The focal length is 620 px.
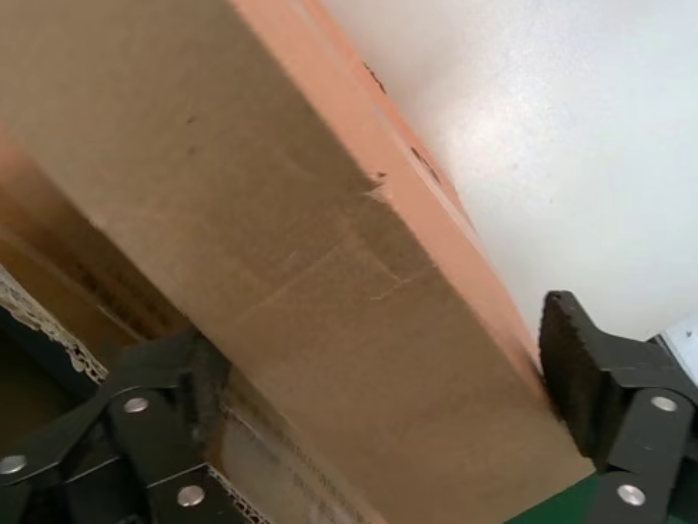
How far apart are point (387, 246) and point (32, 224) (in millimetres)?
127

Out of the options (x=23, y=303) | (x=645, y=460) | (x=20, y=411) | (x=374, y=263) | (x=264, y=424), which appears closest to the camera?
(x=645, y=460)

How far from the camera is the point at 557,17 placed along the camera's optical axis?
0.341 meters

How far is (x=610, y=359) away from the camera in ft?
0.431

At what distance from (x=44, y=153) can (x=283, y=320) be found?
5.7cm

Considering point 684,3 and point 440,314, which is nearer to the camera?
point 440,314

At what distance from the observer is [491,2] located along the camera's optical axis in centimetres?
33.6

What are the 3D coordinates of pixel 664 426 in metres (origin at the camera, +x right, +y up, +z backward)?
(0.054, -0.028, -0.106)

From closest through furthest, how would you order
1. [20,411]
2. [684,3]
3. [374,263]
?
1. [374,263]
2. [684,3]
3. [20,411]

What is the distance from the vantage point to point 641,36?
34.9 centimetres

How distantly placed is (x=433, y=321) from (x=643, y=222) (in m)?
0.323

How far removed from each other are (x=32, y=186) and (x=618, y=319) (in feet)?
1.267

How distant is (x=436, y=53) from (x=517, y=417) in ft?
0.823

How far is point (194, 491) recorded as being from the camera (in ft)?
0.295

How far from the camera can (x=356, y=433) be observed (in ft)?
0.482

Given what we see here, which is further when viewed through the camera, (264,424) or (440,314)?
(264,424)

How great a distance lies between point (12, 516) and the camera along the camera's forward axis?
3.41 inches

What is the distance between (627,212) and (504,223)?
7.9 centimetres

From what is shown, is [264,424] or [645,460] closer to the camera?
[645,460]

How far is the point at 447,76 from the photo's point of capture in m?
0.352

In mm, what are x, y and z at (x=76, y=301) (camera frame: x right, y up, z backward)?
(-84, -12, -189)

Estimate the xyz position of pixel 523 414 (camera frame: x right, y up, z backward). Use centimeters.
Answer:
(4.1, -3.6, -14.5)

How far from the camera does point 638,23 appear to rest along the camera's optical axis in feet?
1.133
